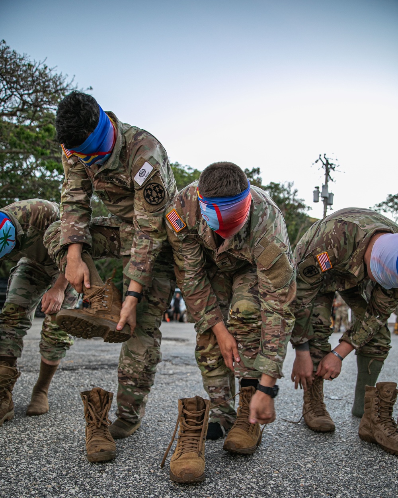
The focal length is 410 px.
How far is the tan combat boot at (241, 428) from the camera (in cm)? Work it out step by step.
Edge pixels: (254, 387), (234, 452)
Actual span ≈ 36.8 cm
Apparent span = √((254 - 234)² + (452 - 387)²) = 68 px
Distance = focal length × actual span / apparent span = 410 × 36.8 / 68 = 221.9 cm
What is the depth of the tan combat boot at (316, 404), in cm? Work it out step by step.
Edge pixels: (314, 376), (328, 431)
Actual span ≈ 38.9 cm
Apparent span = √((328 - 314)² + (431 - 376)²) = 57 px
Distance = focal length × actual span / apparent span = 410 × 38.9 / 57 = 279.8 cm
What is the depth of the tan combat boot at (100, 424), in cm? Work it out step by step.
Edge pixels: (96, 387), (103, 461)
Actual span ≈ 39.4 cm
Apparent span = √((103 - 96)² + (461 - 387)²) = 74 px
Distance = focal length × actual span / apparent span = 410 × 39.4 / 74 = 218.3 cm
